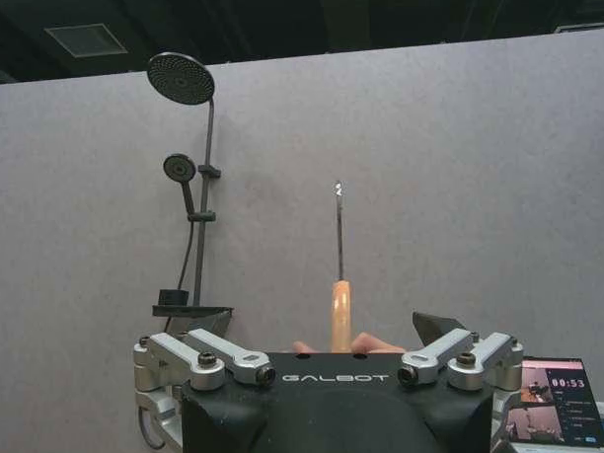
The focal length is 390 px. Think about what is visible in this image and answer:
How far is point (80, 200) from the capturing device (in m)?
1.718

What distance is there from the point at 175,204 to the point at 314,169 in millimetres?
604

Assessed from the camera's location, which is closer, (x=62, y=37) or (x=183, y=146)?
(x=183, y=146)

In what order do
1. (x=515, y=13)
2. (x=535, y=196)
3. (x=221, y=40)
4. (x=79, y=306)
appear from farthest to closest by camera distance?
(x=221, y=40), (x=515, y=13), (x=79, y=306), (x=535, y=196)

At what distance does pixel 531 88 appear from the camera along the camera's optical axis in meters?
1.470

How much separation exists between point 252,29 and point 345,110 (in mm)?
3064

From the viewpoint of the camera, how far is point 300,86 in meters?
1.645

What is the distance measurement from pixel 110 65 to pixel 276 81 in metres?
3.608

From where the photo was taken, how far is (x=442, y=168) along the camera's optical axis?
1466 millimetres

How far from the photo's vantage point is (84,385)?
152.8 cm

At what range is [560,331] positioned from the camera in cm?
128.0

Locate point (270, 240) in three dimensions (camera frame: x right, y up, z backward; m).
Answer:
(-0.122, -0.054, -1.525)

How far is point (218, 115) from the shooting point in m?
1.686

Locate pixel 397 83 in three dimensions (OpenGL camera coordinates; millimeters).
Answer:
(387, 582, -1571)

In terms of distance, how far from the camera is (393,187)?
1.485 m

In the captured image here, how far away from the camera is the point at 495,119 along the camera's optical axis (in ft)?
4.822

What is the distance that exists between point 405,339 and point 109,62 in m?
4.486

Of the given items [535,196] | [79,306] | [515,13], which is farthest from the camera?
[515,13]

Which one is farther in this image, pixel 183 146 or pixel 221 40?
pixel 221 40

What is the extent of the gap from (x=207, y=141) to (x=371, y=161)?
2.207 ft

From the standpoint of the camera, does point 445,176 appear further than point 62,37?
No

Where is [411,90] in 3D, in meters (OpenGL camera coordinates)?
(0.439, 0.549, -1.554)

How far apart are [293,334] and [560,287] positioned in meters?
0.942
